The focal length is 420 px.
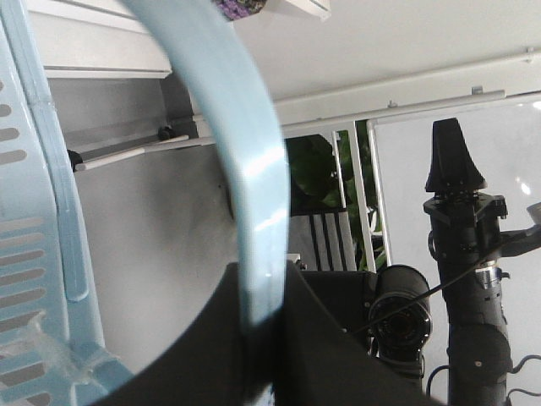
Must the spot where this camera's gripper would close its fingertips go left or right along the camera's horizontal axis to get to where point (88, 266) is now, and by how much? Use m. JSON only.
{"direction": "left", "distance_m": 0.114}

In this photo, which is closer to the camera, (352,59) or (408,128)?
(408,128)

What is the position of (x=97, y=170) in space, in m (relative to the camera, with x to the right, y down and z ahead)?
(-0.497, -0.041, 1.304)

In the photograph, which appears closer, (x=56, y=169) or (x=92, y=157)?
(x=56, y=169)

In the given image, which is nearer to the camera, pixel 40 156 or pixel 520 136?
pixel 40 156

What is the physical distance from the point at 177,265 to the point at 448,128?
140.4cm

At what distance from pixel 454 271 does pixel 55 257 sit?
1.192ft

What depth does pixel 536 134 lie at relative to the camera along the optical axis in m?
1.01

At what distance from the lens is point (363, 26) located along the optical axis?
1376 mm

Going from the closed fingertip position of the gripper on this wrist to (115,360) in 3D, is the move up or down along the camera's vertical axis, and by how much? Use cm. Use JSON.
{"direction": "down", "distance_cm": 7.0}

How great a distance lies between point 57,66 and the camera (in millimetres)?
964

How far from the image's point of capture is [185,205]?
5.799 ft

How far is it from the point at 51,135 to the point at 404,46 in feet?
4.27

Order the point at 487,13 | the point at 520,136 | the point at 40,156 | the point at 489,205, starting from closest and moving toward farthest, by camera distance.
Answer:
the point at 40,156 → the point at 489,205 → the point at 520,136 → the point at 487,13

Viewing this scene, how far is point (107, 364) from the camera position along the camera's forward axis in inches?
9.40

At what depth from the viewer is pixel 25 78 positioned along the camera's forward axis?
25.6 cm

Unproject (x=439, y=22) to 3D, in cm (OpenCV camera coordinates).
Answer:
(56.5, -50.0, 130.3)

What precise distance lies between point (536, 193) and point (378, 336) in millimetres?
822

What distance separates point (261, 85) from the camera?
0.260 feet

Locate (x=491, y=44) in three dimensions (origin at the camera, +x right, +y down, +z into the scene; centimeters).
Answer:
(71.0, -42.2, 127.4)

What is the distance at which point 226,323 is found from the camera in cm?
9.1

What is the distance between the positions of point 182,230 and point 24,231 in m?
1.45

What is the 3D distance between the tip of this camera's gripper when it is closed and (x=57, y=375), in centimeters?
20.2

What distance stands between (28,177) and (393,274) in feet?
1.40

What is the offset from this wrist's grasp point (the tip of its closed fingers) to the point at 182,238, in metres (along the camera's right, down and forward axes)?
(-0.311, 0.194, 1.594)

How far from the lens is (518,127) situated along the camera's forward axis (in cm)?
102.4

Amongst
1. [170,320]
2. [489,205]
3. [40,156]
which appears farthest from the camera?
[170,320]
